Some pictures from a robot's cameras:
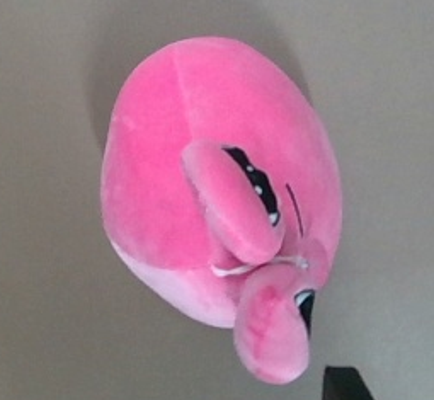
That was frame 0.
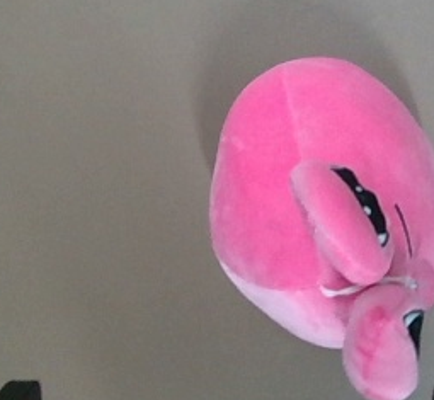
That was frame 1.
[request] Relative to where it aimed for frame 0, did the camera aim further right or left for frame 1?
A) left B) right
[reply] A)
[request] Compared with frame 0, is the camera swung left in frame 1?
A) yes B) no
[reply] A)
